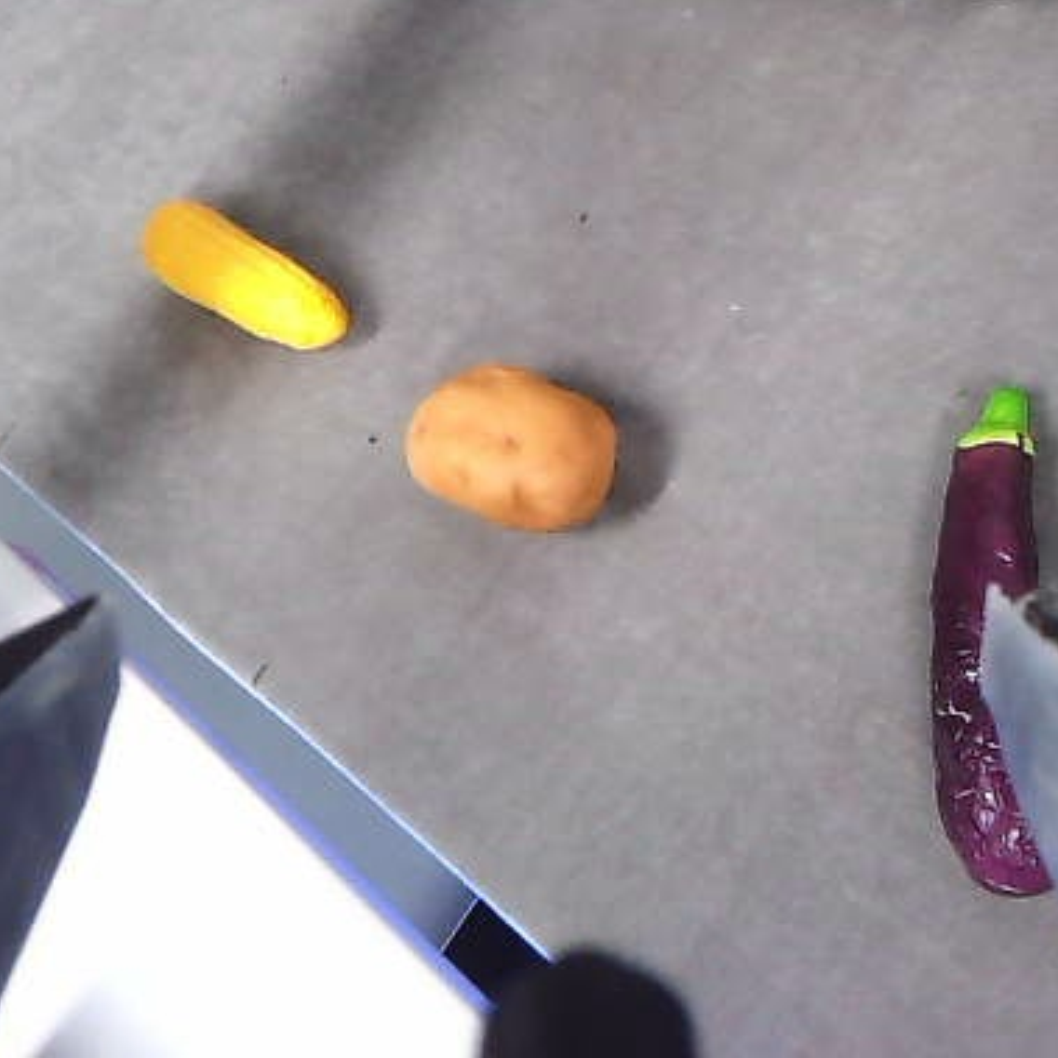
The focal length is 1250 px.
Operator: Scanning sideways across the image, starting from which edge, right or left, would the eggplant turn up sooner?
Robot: Right.
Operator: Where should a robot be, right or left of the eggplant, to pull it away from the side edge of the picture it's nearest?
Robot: Left.
